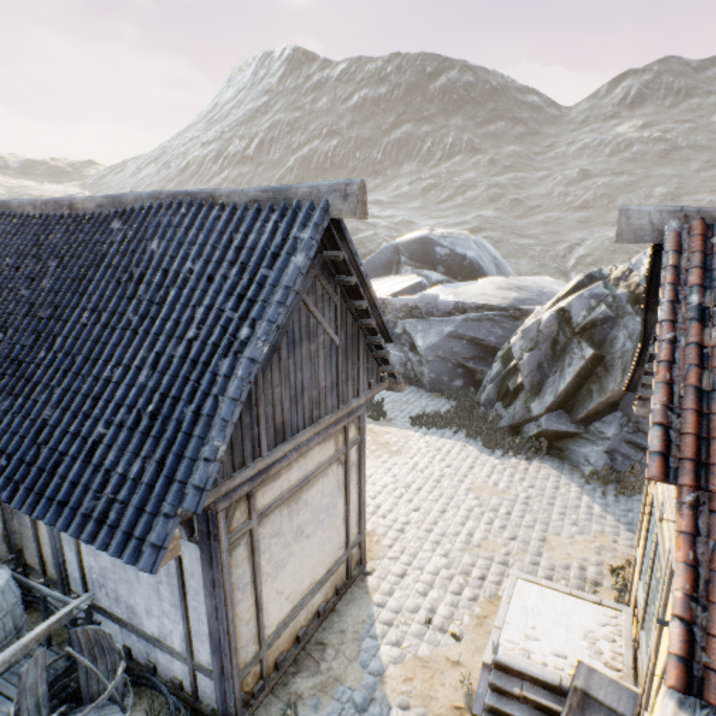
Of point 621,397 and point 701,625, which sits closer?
point 701,625

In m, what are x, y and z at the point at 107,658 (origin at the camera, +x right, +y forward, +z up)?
(-3.00, 5.86, -3.62)

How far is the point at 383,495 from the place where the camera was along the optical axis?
10029 millimetres

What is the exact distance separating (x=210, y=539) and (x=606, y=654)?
4.80 meters

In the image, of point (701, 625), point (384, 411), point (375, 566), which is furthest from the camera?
point (384, 411)

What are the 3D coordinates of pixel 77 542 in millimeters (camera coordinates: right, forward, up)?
(-3638, 6338, -2396)

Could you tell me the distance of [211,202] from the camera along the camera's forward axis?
576 cm

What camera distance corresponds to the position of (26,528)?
7.09m

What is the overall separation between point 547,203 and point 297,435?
208 feet

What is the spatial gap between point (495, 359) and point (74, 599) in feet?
41.3

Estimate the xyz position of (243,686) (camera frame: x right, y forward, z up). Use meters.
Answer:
(-1.31, 5.54, -3.82)

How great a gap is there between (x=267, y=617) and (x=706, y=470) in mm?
5068

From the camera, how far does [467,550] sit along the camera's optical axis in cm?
822

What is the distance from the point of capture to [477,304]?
16.8 meters

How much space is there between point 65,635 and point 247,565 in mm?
3701

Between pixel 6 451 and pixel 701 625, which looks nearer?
pixel 701 625

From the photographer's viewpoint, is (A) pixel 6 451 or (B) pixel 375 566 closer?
(A) pixel 6 451

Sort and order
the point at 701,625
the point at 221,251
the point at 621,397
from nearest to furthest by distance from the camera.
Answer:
the point at 701,625
the point at 221,251
the point at 621,397

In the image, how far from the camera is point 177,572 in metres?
5.29

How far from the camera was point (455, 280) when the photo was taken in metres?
25.8

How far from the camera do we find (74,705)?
5788 millimetres

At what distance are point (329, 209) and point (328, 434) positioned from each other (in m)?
3.02

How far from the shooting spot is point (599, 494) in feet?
32.0
